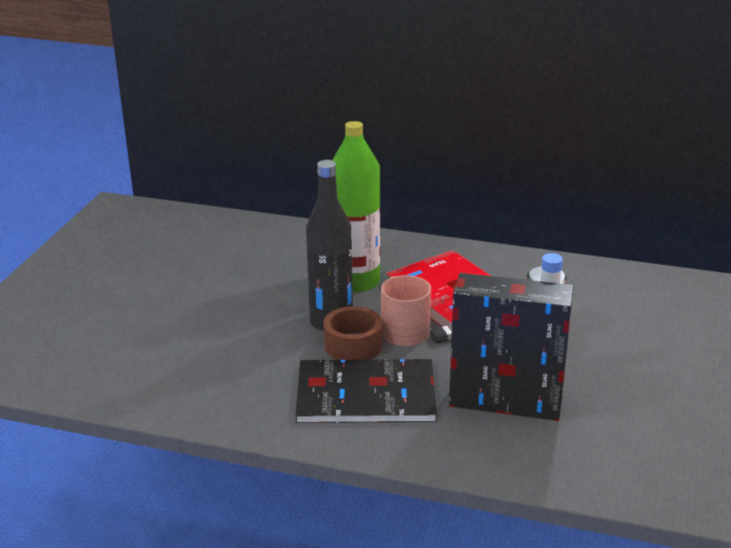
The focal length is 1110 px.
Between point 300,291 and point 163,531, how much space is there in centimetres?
84.4

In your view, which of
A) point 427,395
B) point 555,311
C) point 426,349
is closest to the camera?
point 555,311

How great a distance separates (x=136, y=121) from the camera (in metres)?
2.454

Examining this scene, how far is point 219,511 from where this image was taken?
2607mm

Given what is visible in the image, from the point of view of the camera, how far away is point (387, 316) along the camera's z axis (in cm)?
185.8

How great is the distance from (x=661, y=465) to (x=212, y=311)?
2.683 ft

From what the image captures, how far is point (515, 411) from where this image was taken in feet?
5.586

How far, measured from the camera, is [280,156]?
239.6 cm

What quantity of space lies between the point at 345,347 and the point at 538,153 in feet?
2.174

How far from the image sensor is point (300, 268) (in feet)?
6.885

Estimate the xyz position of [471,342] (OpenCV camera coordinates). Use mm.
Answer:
(158, 102, 1657)

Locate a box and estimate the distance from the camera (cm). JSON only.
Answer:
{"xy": [509, 345], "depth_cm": 164.4}

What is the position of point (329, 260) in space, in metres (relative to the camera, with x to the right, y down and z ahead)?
(-0.060, -0.022, 1.839)

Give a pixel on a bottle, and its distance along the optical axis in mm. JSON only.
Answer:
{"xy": [328, 250], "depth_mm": 1829}

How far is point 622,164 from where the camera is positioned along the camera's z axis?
2.183 metres

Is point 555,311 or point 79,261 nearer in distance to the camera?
point 555,311

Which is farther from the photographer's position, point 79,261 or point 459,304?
point 79,261

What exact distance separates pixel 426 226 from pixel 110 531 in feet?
3.336

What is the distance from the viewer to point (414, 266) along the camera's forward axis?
2.053m
